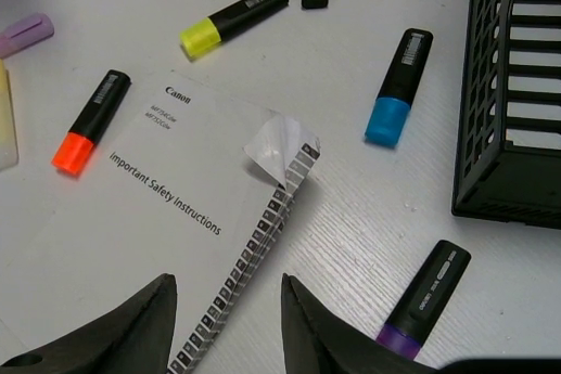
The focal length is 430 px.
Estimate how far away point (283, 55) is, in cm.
37.7
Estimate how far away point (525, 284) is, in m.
0.29
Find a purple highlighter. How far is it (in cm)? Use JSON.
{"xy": [34, 28], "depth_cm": 42.5}
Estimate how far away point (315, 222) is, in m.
0.33
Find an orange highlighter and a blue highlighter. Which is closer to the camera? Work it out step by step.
Orange highlighter: pixel (85, 134), depth ≈ 37.2 cm
Blue highlighter: pixel (400, 85), depth ≈ 33.1 cm
Comparison: 33.1 < 37.2
Closer to the camera: blue highlighter
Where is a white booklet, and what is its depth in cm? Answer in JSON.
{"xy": [186, 198], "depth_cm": 33.7}
